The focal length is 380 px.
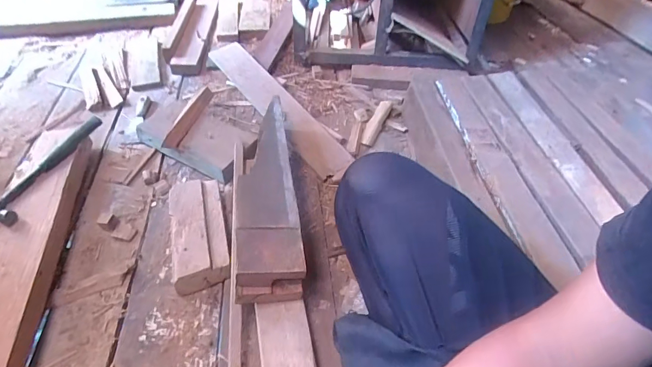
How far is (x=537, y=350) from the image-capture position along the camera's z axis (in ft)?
1.027

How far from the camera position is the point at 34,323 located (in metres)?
0.636

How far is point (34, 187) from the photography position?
810mm

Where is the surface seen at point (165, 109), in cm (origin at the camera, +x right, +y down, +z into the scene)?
(-41.3, -19.0, 99.2)

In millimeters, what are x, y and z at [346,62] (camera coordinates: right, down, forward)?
(68, -392, 1232)

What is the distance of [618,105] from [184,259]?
4.121ft

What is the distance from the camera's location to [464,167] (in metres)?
0.840

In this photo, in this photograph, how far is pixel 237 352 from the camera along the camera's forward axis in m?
0.641

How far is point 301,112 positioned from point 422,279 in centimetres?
74.3

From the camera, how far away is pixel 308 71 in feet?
4.173

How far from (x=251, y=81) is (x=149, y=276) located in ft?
2.116

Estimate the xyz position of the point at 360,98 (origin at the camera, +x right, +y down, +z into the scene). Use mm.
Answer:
(106, -259, 1161)

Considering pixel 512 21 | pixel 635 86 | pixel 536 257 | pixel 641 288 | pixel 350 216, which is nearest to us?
pixel 641 288

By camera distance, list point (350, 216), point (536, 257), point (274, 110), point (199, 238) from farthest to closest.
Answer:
point (274, 110), point (199, 238), point (536, 257), point (350, 216)

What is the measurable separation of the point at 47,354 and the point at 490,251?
2.383 feet

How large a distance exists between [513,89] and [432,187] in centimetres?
75.2

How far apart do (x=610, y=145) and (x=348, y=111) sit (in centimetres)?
65.8

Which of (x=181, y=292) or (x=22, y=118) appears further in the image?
(x=22, y=118)

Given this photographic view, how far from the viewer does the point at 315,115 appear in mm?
1094

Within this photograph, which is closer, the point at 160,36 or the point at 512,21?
the point at 160,36

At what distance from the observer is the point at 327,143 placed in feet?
3.335

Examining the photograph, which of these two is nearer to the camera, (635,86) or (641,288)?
(641,288)

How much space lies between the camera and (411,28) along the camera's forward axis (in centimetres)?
114.3
